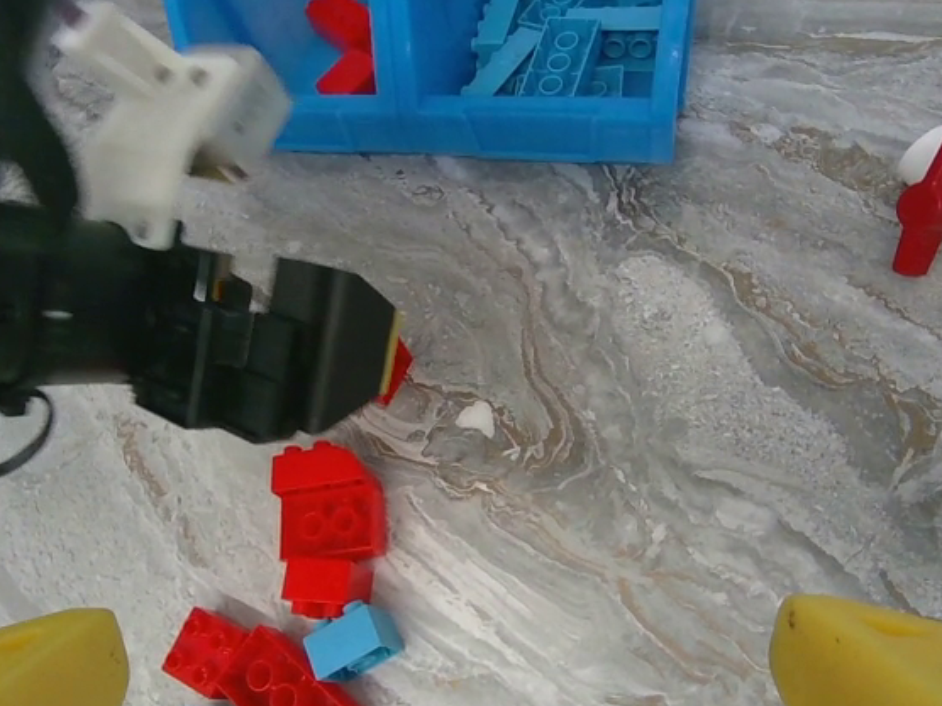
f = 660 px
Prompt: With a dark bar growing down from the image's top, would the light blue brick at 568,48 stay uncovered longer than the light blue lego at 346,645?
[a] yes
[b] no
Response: b

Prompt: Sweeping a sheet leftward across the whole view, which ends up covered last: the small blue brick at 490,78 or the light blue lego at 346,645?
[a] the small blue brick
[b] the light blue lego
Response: b

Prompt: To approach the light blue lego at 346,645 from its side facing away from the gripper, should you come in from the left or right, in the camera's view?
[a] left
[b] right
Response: a

